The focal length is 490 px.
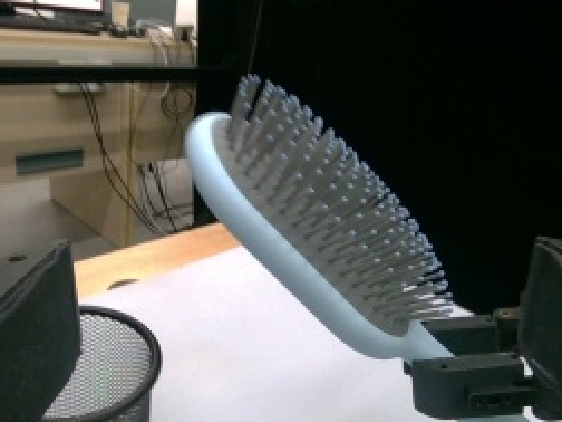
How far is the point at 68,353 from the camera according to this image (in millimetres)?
85

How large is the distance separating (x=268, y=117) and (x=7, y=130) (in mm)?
1376

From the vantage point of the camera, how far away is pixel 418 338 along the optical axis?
0.191 metres

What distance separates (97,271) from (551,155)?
0.993 metres

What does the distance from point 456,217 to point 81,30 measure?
1239 millimetres

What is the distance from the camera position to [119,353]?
26.0cm

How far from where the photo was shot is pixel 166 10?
513.3 centimetres

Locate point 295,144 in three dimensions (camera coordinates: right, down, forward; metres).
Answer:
(0.005, -0.024, 0.174)

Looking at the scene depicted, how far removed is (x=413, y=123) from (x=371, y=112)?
14.1 centimetres

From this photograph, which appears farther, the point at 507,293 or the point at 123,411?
the point at 507,293

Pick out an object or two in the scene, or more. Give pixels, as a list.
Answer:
- cup [97,407]

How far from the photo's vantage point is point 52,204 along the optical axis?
2005mm

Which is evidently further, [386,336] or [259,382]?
[259,382]

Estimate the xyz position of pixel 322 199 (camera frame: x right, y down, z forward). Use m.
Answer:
(0.014, -0.004, 0.172)

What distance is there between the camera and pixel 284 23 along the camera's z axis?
57.66 inches

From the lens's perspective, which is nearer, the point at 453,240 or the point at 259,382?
the point at 259,382

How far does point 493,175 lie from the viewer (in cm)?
119.2

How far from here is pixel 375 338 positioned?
17.1cm
